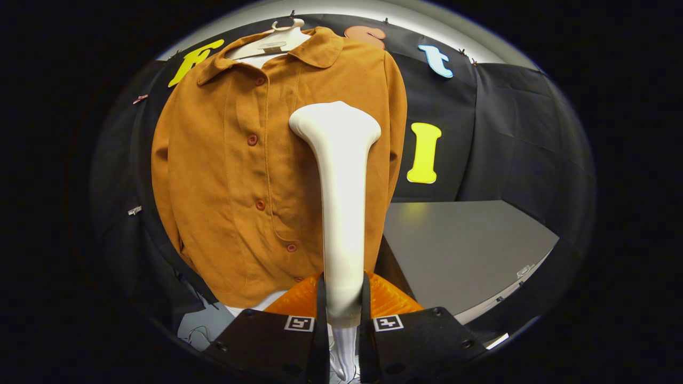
distance between the surface at (414, 103) and the rust-brown button-up shirt at pixel (240, 176) (mm) = 746
camera depth of the white garment steamer at pixel (341, 202) (mm) = 125
line length the white garment steamer at pixel (341, 202) to the grey table at pixel (463, 251) (mm) = 231
range to the grey table at pixel (463, 251) (mm) = 218
d_depth(the surface at (414, 103), the surface at (467, 249)) (mm) = 386
